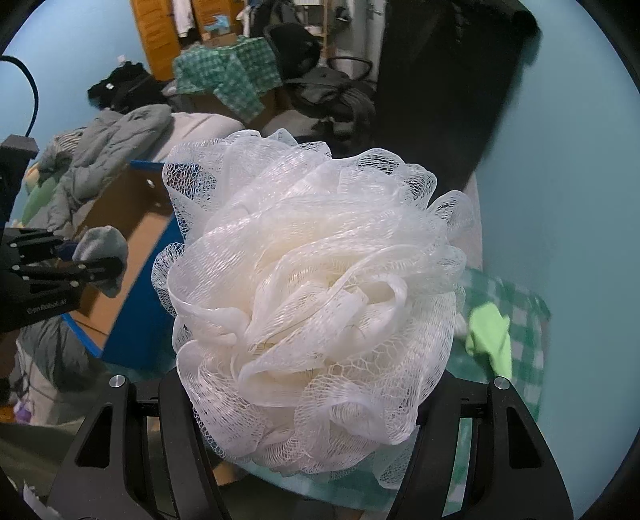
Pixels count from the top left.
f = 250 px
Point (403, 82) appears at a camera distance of 69 centimetres.
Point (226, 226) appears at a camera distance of 8 centimetres.
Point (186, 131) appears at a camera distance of 103 centimetres.
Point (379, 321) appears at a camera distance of 6 centimetres.
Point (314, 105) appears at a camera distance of 102 centimetres.
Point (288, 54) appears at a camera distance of 94 centimetres.
